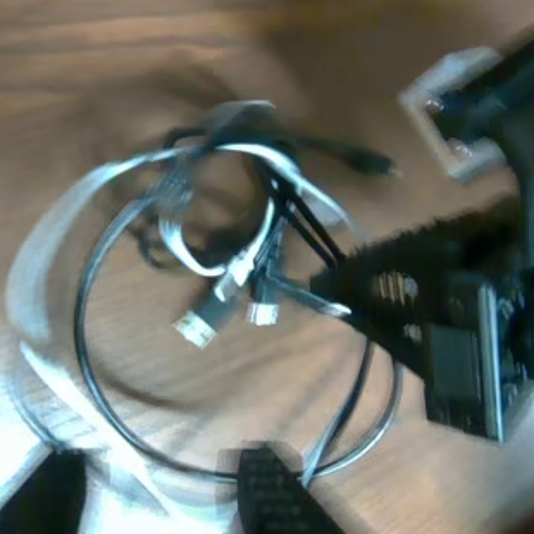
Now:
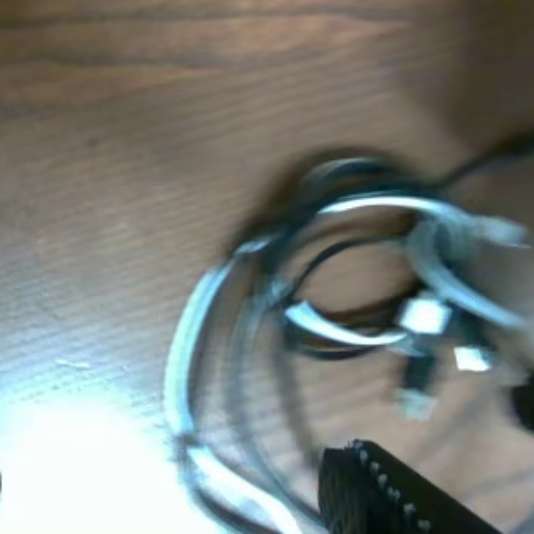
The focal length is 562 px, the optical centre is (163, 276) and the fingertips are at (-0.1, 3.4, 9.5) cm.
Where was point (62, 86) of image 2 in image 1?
out of view
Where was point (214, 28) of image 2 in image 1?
[75, 59]
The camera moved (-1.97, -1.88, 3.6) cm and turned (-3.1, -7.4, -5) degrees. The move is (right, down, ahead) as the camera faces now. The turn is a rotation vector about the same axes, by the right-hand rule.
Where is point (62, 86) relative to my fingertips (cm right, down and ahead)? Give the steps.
In image 1: out of view, so can't triangulate
Depth by eye ≈ 22.5 cm
Right of the camera = (x - centre x) * depth / focal length = (62 - 163) * 22.5 / 562 = -4.0 cm
Down from the camera = (y - centre y) * depth / focal length = (86 - 276) * 22.5 / 562 = -7.6 cm
Offset = (right, down, depth) - fingertips = (-4.0, -7.6, 22.5) - (-0.1, 3.4, 9.5) = (-3.9, -11.0, 13.0) cm
Between the fingers? no
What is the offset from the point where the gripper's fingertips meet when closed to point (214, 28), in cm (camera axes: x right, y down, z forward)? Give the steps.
In image 1: (75, 59)
Lens distortion: small
With the camera's turn undone = (75, 59) rotated by (3.1, 7.4, 5) degrees = (168, 22)
Disparity in x = 168 - 214 = -46 px
Pixels from centre = 168 - 163 = 5 px
Depth = (focal length * move right - pixels from centre * move ahead) / disparity = (562 * (-1.97) - 5 * 3.6) / (-46) = (-1107.14 - 18) / (-46) = -1125.14 / (-46) = 24.5 cm
Right of the camera ≈ 2.3 cm
Down from the camera ≈ -11.0 cm
Offset = (right, down, depth) - fingertips = (2.3, -11.0, 24.5) - (-0.1, 3.4, 9.5) = (2.4, -14.4, 15.0) cm
Between the fingers? no
